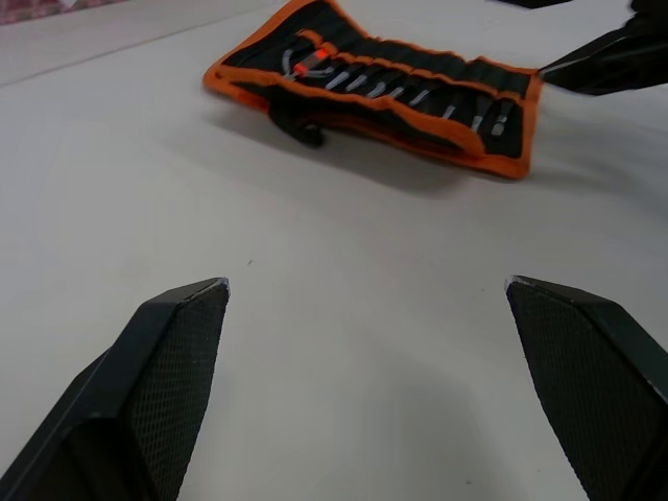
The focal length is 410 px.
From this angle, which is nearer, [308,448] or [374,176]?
[308,448]

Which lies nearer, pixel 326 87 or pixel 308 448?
pixel 308 448

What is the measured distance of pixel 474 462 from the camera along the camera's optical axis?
101 mm

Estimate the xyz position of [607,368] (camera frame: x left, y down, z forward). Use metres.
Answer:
(-0.044, 0.019, 0.065)

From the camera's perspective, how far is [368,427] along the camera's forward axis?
110 mm

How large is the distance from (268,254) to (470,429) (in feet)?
0.289

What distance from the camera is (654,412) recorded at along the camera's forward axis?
5.6cm

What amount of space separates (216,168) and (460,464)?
0.155 m

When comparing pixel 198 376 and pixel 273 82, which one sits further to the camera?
pixel 273 82

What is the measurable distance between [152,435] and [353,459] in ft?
0.193

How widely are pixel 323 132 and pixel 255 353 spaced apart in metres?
0.140

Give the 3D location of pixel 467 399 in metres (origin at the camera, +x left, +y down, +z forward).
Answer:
(-0.038, 0.042, 0.114)

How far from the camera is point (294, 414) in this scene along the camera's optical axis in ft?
0.360

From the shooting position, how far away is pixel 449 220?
0.177 m

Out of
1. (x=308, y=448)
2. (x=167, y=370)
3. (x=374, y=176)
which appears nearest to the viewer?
(x=167, y=370)

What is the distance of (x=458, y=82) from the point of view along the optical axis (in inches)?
10.50

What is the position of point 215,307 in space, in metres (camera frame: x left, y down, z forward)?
(0.026, 0.013, 0.092)

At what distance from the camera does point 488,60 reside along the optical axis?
12.14 inches

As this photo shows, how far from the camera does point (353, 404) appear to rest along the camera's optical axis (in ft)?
0.376

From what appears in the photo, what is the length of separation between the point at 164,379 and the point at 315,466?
0.177 feet

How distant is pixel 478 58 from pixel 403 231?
21.0cm

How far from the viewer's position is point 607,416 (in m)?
0.065

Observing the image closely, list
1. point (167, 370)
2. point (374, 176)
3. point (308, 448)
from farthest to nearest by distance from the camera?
point (374, 176)
point (308, 448)
point (167, 370)
